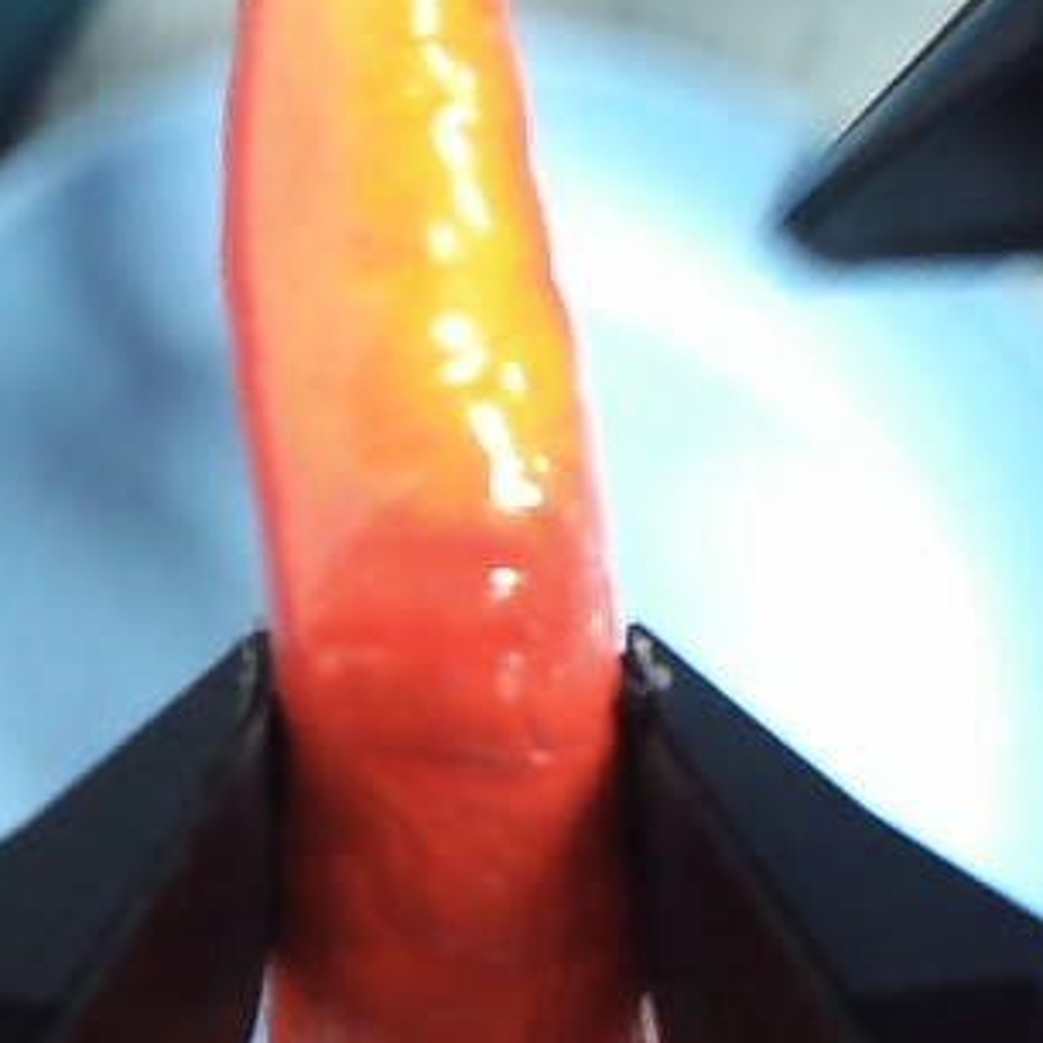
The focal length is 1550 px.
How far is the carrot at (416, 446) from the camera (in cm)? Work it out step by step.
Real size ≈ 2.5 cm
Edge pixels: (251, 453), (589, 439)
Size in pixels = √((589 - 251)² + (453 - 439)²) = 338 px
Depth = focal length · real size / size in pixels = 1550 · 2.5 / 338 = 11.5 cm
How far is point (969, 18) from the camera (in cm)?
17.0
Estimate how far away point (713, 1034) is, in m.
0.102
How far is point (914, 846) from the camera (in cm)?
9.2
